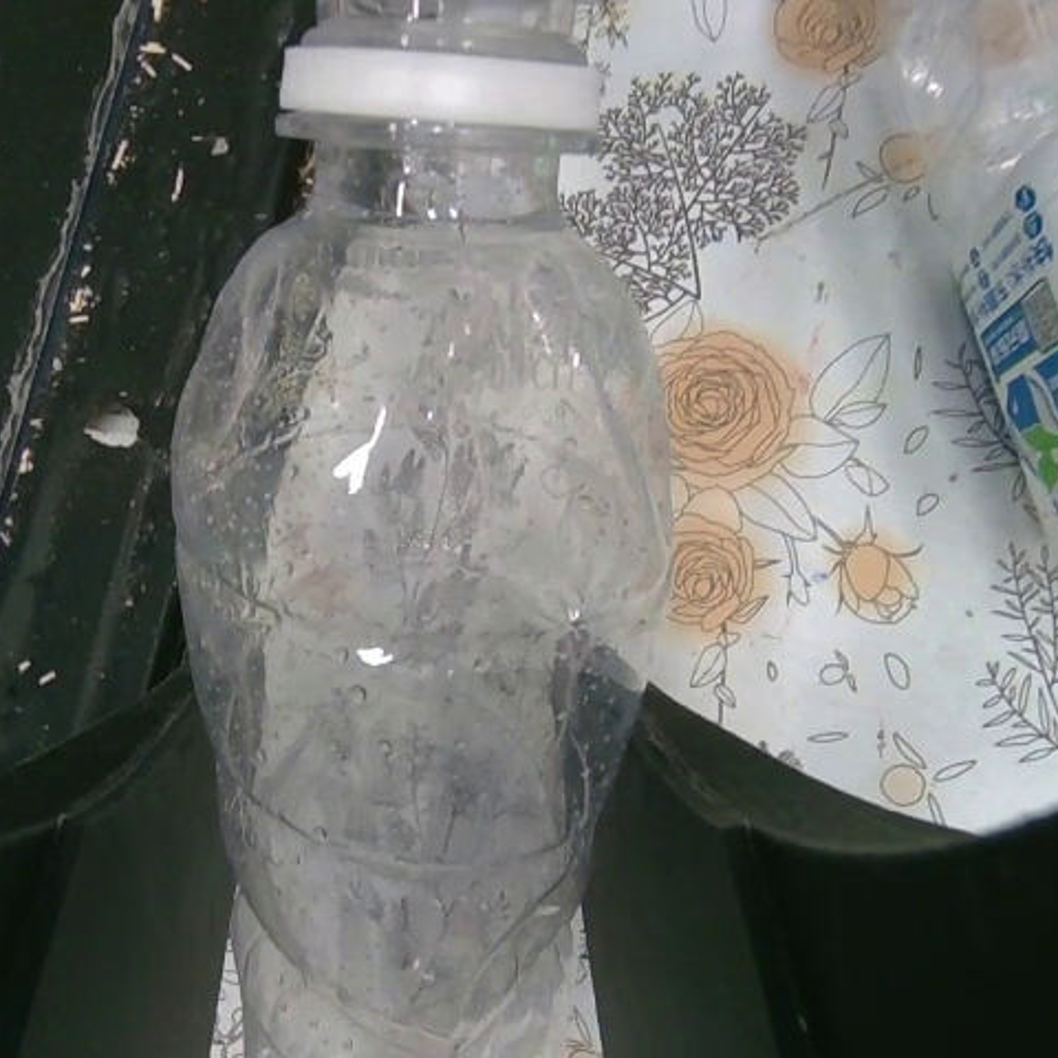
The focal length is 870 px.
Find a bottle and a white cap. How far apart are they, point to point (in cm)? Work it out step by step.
Bottle: at (422, 441), depth ≈ 7.7 cm
White cap: at (347, 82), depth ≈ 7.5 cm
Difference in the image plane ≈ 3.2 cm
Depth difference = 7.7 - 7.5 = 0.2 cm
Total distance = √(difference in the image plane² + depth difference²) = √(3.2² + 0.2²) = 3.2 cm
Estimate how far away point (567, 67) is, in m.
0.076
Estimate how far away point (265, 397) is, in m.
0.080
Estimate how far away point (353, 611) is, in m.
0.078
